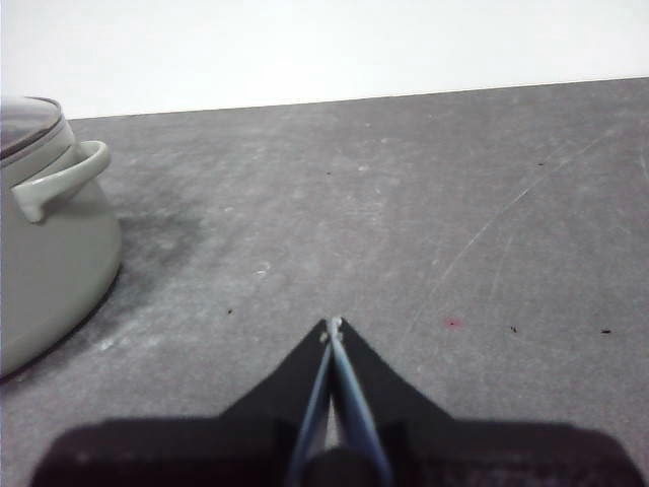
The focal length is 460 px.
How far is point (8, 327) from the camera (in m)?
0.277
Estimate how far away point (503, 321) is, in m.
0.294
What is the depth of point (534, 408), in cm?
24.0
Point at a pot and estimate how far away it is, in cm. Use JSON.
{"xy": [62, 238], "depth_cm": 29.8}
